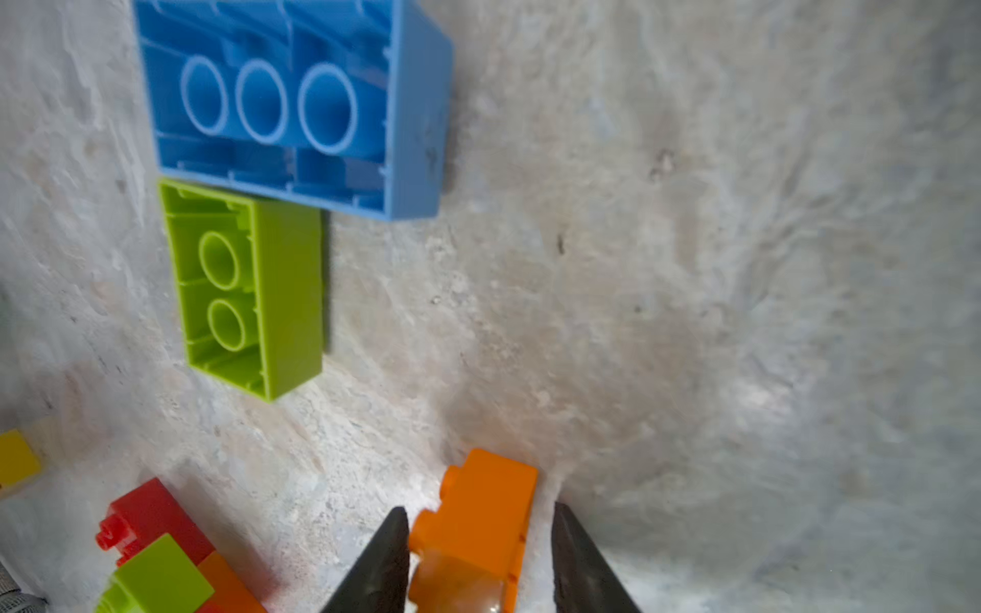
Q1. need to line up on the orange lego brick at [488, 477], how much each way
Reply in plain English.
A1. About 0.3 cm to the right and 1.3 cm up.

